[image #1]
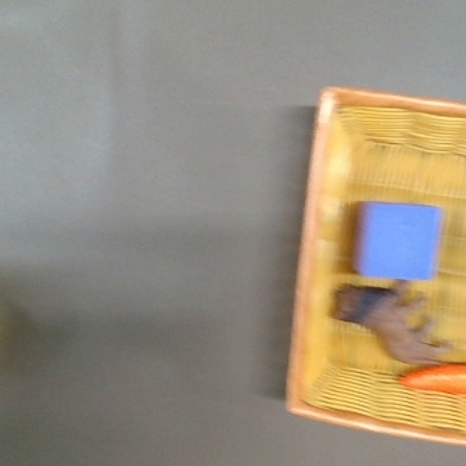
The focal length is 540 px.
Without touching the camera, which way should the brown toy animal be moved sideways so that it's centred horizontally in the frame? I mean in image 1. left
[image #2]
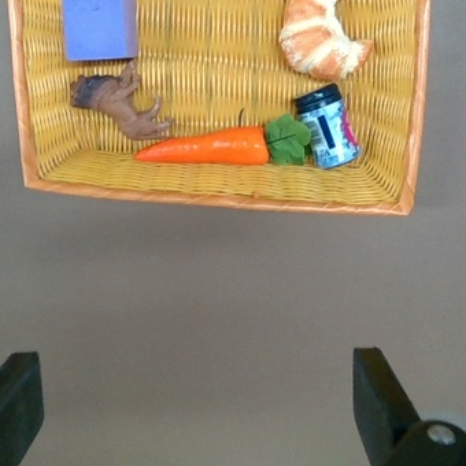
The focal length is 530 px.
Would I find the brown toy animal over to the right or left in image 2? left
